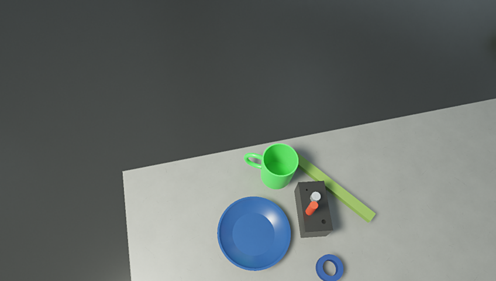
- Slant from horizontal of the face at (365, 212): 1°
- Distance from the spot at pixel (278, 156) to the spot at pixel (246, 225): 17 cm
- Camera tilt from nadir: 27°
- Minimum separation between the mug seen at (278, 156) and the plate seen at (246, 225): 3 cm
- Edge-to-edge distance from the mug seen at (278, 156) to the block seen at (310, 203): 2 cm
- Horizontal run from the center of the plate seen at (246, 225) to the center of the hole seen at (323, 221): 14 cm
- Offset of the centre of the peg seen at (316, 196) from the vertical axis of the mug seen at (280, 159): 10 cm
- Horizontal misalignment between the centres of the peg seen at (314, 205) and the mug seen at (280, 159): 12 cm
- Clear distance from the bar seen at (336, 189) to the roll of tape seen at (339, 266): 11 cm
